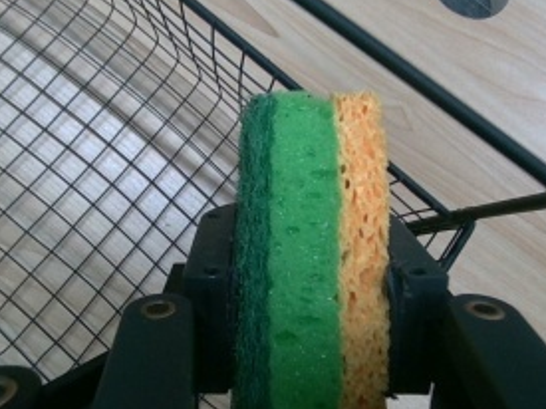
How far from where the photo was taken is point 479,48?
0.783ft

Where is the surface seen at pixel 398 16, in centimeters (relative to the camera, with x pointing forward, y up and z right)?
(23.4, 10.1, 6.7)

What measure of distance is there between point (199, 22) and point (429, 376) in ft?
0.63

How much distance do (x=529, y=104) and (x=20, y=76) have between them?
0.26 m

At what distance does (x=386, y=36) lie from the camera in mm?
231

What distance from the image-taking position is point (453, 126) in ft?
0.74

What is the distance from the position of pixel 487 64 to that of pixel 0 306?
10.43 inches

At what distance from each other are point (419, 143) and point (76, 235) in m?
0.17

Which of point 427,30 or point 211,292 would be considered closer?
point 211,292

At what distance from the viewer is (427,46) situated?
234 mm

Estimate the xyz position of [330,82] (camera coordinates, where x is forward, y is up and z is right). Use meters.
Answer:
(0.220, 0.062, 0.029)

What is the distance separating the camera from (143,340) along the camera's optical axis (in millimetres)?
63

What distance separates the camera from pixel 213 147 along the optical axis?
7.97 inches

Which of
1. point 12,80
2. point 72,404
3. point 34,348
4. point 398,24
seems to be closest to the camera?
point 72,404

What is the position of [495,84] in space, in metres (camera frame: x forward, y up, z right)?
(0.236, 0.064, 0.119)

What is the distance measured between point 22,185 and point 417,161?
0.19m

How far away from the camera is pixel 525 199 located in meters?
0.10

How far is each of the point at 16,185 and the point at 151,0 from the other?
109 mm

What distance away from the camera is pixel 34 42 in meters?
0.20

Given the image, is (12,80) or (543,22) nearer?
(12,80)

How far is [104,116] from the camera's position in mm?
197

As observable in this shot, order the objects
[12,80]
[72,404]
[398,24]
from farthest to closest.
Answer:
[398,24] > [12,80] > [72,404]

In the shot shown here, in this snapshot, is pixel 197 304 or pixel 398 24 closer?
pixel 197 304
